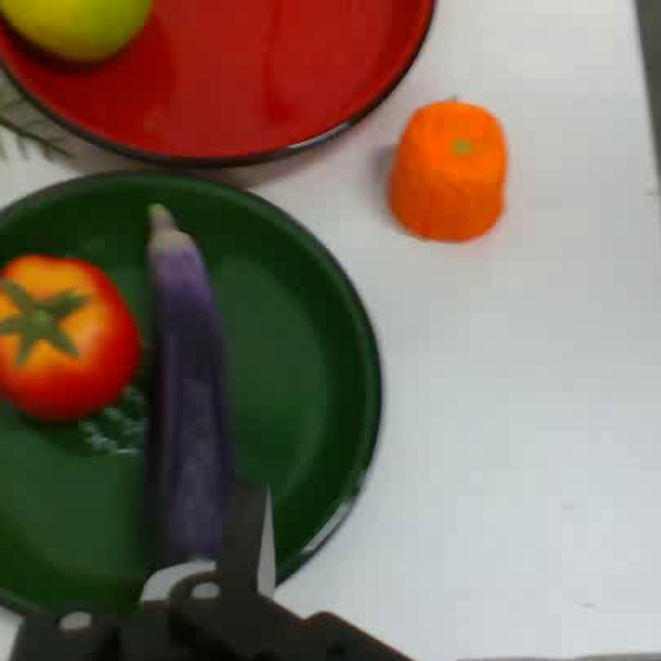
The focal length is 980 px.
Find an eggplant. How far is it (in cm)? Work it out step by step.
Pixel: (190, 449)
Opposite edges: (150, 386), (226, 386)
Size in the image = 226 - 150 = 76 px
Real size ≈ 3.5 cm
Distance = focal length × real size / size in the image = 980 × 3.5 / 76 = 45.1 cm
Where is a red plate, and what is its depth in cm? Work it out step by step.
Pixel: (226, 82)
Opposite edges: (15, 82), (397, 82)
Size in the image = 397 - 15 = 382 px
Real size ≈ 19.6 cm
Distance = focal length × real size / size in the image = 980 × 19.6 / 382 = 50.3 cm
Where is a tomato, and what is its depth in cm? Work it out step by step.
Pixel: (53, 341)
Opposite edges: (2, 395), (109, 281)
Size in the image = √((109 - 2)² + (395 - 281)²) = 156 px
Real size ≈ 6.7 cm
Distance = focal length × real size / size in the image = 980 × 6.7 / 156 = 42.1 cm
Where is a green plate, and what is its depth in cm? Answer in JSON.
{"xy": [26, 505], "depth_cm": 44.5}
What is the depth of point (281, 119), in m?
0.534
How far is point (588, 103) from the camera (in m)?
0.550
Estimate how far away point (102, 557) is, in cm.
43.7
